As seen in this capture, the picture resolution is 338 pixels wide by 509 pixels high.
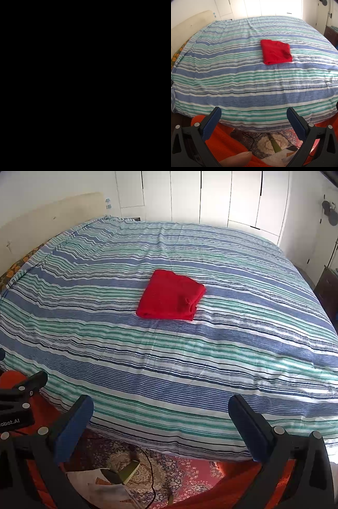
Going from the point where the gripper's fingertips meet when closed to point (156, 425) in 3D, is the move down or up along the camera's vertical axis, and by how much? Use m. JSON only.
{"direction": "down", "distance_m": 0.132}

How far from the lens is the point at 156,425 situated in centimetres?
30.3

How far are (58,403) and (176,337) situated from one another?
37.9cm

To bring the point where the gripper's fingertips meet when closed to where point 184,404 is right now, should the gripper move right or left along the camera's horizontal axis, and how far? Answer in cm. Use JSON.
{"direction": "right", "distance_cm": 4.2}

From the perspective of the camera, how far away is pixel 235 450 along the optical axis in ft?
0.826

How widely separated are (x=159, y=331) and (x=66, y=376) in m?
0.298

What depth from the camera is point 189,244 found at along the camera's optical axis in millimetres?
898

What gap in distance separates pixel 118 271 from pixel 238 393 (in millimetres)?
715

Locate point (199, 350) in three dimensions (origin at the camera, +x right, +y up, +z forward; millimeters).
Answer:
(82, -28, 426)

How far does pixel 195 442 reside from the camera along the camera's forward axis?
27.4 centimetres

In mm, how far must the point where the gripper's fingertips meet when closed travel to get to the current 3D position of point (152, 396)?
235

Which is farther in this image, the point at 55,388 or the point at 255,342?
the point at 255,342

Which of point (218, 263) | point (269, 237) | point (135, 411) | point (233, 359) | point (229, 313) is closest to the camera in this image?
point (135, 411)

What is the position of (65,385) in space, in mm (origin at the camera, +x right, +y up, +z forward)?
(-280, -118, 357)

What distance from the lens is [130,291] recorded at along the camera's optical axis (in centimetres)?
59.7

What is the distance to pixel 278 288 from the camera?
0.613 meters

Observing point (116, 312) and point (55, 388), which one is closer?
point (55, 388)

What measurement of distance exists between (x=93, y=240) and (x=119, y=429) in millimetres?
1263

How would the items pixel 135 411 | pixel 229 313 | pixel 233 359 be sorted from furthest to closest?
pixel 229 313, pixel 233 359, pixel 135 411

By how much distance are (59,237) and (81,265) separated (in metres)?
0.481

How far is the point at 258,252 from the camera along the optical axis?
0.891 metres

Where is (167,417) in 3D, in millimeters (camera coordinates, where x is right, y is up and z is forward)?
(-2, -162, 313)

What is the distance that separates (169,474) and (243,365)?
0.619 m

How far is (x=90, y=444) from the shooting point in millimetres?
630

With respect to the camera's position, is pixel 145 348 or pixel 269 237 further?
pixel 269 237

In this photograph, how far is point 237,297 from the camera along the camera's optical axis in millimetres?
564

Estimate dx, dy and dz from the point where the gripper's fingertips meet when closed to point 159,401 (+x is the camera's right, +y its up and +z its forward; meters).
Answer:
(-0.013, -0.090, 0.212)
